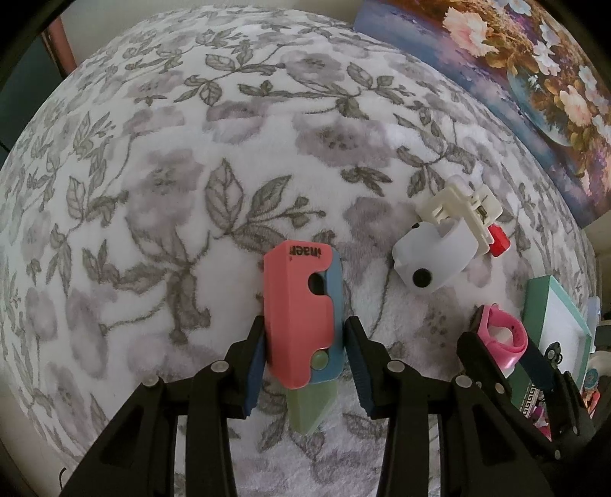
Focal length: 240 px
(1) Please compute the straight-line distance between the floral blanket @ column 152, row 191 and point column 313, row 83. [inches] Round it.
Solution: 7 in.
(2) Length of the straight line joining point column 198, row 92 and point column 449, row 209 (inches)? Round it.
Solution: 9 in.
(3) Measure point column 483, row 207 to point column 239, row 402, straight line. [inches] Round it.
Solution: 6 in.
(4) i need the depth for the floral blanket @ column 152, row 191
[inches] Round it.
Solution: 5 in.
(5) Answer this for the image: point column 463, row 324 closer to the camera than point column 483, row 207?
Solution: No.
